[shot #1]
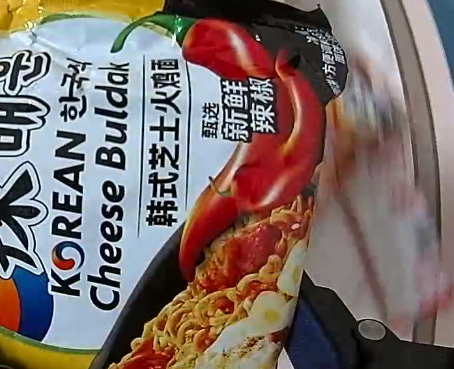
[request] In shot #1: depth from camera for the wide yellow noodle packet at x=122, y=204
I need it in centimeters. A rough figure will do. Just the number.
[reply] 8
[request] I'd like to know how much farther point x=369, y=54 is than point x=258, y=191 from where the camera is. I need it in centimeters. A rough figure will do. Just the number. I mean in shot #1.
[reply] 24
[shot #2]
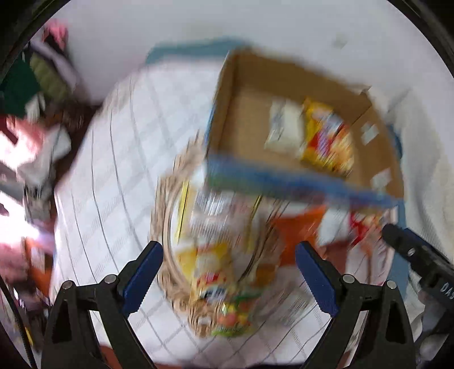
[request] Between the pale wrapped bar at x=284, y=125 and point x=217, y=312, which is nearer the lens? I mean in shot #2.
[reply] point x=217, y=312
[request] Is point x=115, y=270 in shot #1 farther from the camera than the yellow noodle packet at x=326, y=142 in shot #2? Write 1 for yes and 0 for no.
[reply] 0
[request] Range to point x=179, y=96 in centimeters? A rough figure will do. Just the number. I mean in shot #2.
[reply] 31
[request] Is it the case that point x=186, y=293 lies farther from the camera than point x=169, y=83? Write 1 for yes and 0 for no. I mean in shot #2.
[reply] 0
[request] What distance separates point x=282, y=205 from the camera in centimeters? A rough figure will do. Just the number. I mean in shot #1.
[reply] 9
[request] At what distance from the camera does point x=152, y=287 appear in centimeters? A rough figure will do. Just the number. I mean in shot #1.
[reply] 9
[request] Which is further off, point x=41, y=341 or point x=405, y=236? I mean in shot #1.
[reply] point x=405, y=236
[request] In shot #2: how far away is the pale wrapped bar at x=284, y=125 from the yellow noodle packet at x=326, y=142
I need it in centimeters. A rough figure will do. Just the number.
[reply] 9
